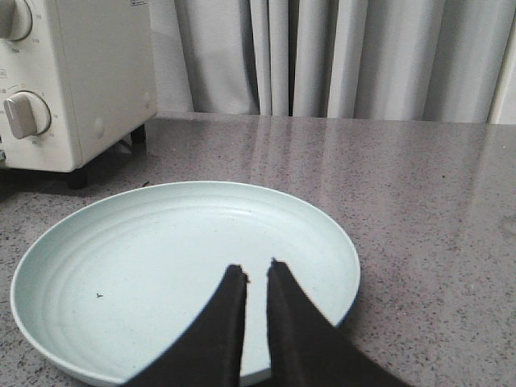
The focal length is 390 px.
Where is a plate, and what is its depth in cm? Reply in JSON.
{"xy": [114, 282], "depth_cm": 25.1}
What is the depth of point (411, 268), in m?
0.277
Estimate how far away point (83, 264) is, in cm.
26.2
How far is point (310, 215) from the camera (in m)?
0.292
